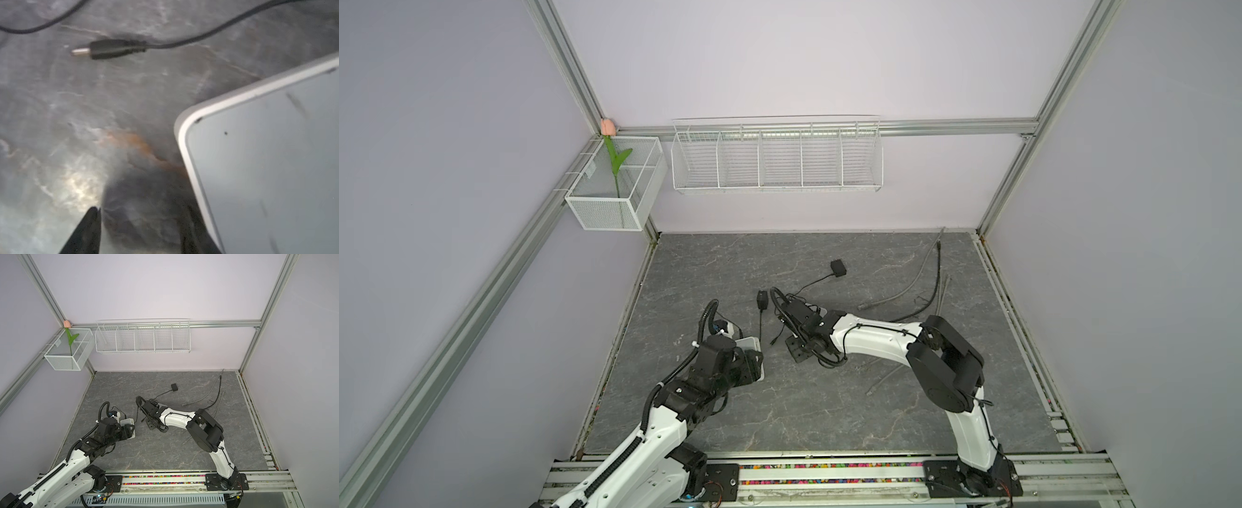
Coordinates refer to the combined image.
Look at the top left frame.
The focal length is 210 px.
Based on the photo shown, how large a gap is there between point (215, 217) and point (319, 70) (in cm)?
7.4

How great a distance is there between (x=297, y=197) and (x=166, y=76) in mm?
77

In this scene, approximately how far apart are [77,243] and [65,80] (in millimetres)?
65

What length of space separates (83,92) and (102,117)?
0.015 m

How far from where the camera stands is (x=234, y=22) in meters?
0.097

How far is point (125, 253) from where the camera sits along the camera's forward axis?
107 millimetres

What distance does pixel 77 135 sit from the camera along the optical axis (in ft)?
0.322

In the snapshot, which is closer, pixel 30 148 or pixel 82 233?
pixel 82 233

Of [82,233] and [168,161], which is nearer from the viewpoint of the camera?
[82,233]

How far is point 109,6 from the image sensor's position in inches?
3.61

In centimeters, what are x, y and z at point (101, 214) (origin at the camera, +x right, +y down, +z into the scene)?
(-3.4, 4.0, 10.4)

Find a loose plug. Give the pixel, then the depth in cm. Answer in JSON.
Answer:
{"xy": [109, 48], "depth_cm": 9.0}

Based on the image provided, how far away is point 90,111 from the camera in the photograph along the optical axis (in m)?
0.097

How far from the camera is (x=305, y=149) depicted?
103 millimetres

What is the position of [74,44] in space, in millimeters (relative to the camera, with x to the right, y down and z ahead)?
(-46, -38, 93)

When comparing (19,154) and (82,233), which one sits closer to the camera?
(82,233)

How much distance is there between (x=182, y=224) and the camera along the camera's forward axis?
0.105m

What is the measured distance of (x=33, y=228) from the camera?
0.335 ft
